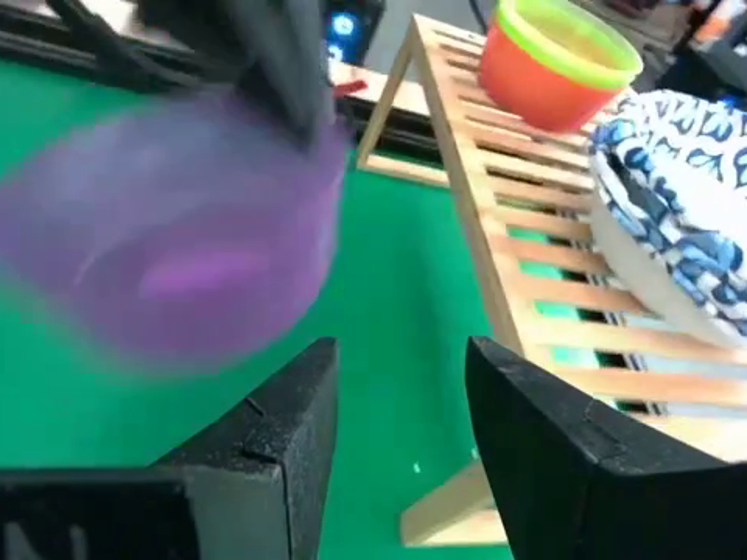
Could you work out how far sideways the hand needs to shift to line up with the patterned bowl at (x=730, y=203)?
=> Right by 228 millimeters
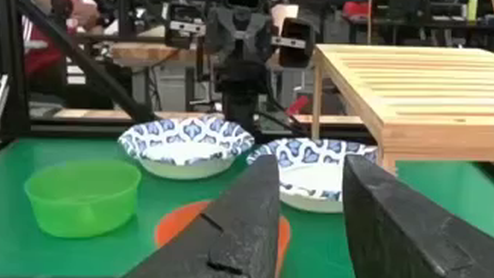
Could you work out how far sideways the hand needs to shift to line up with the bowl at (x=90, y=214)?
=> Left by 175 millimeters
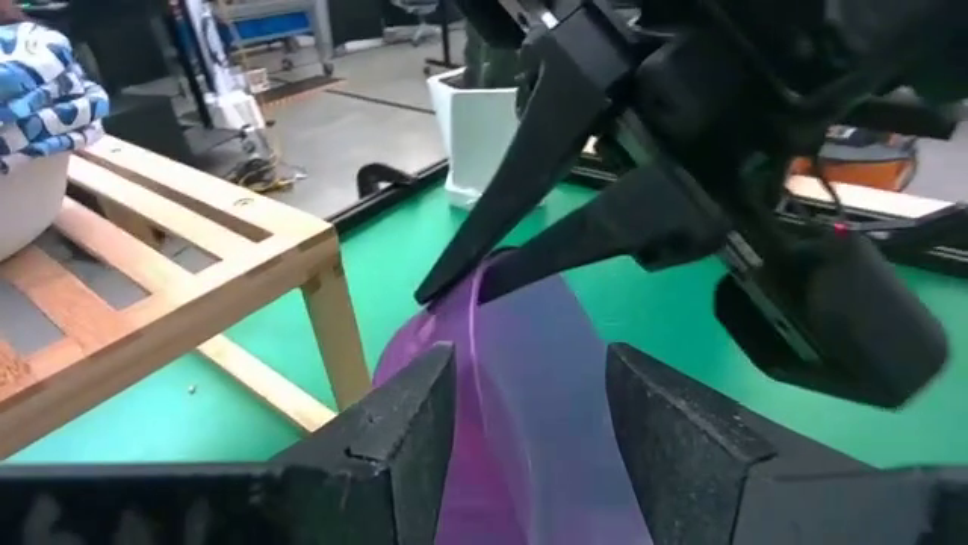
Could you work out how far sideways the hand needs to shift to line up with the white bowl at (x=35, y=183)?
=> Left by 181 millimeters
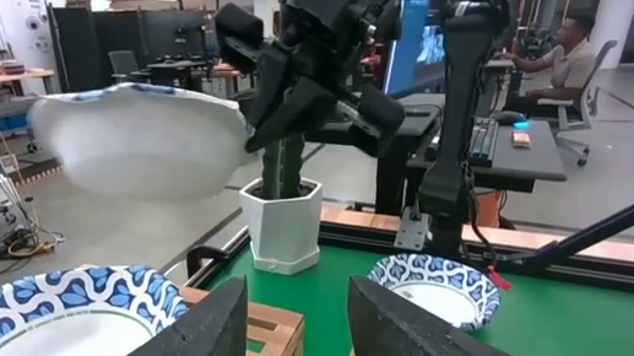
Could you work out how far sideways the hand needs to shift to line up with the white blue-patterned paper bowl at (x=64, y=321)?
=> Left by 178 millimeters
